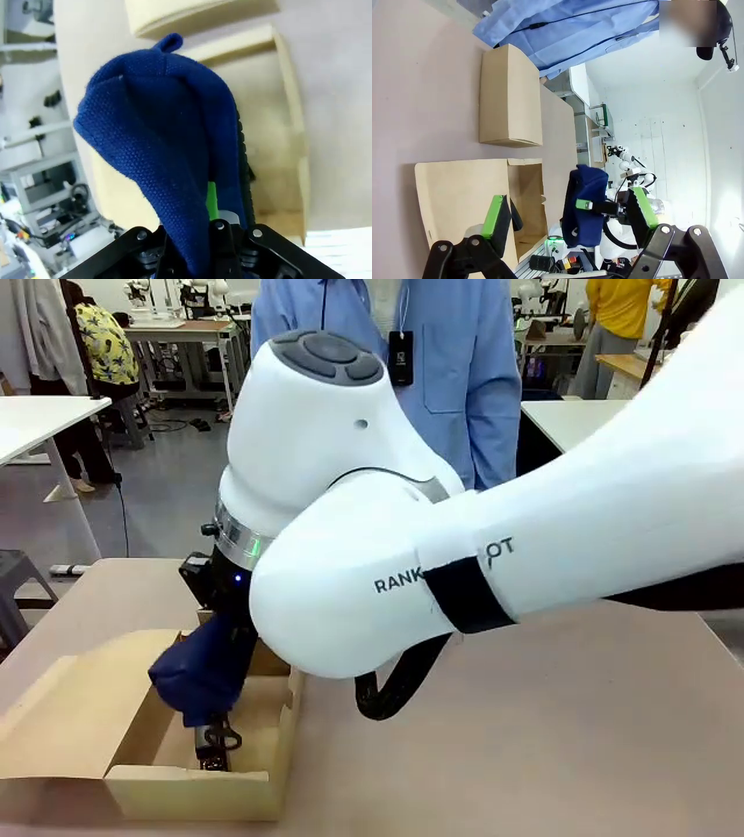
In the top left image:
- camera to the surface at <198, 131> distance pls
- Somewhere near 12.3 cm.
- What is the distance between the surface at <71, 44> and the surface at <13, 120>, measured point to point?
- approx 322.8 cm
- Quick one: depth of the surface at <67, 142>?
- About 220.0 cm.
